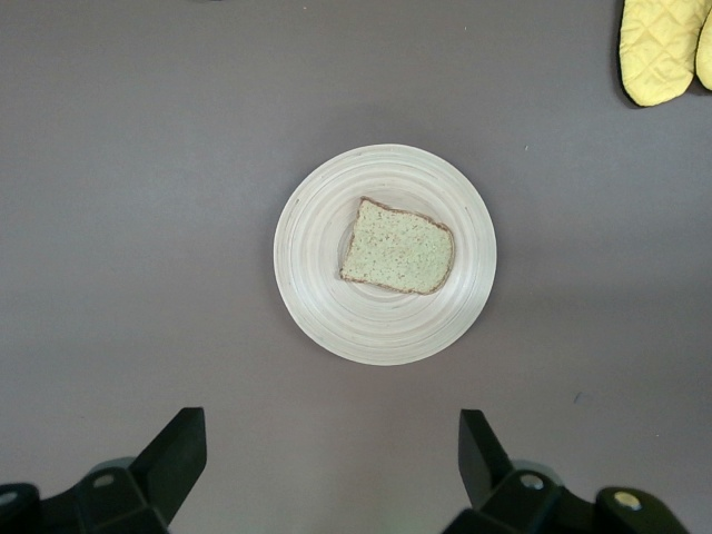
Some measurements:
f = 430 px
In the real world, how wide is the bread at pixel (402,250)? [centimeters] About 14.1 cm, judging by the image.
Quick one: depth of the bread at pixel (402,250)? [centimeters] I'd estimate 59.0 cm.
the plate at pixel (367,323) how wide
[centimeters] Just about 30.0 cm.
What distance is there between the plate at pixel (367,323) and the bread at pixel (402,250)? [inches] approx 4.5 in
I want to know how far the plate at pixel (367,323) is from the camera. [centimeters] 61.5 cm or so.
